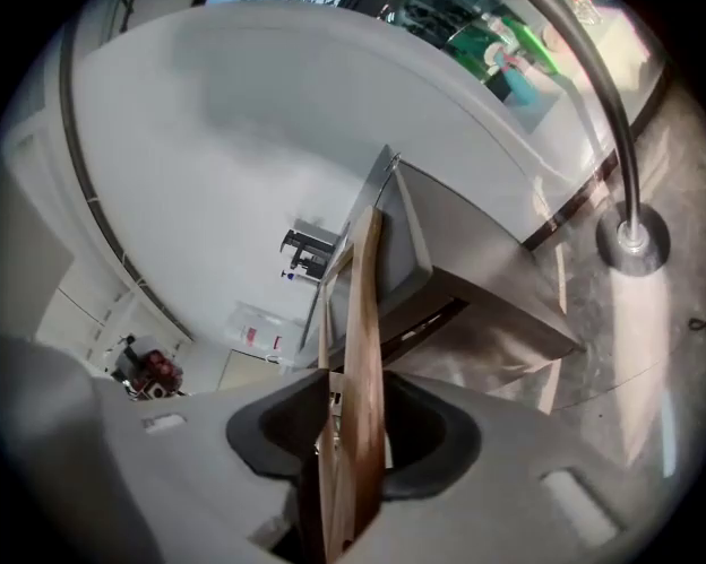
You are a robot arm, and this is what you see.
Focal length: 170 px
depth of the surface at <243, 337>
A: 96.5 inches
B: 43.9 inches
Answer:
B
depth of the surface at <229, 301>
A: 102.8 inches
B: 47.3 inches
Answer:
B
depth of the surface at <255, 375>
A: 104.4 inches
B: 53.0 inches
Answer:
A
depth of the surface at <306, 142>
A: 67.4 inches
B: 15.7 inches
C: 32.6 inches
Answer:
B
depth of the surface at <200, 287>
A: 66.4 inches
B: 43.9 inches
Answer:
B
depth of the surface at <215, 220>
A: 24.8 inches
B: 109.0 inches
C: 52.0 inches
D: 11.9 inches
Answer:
A
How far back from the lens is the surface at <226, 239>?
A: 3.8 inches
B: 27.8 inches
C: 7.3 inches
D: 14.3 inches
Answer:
B
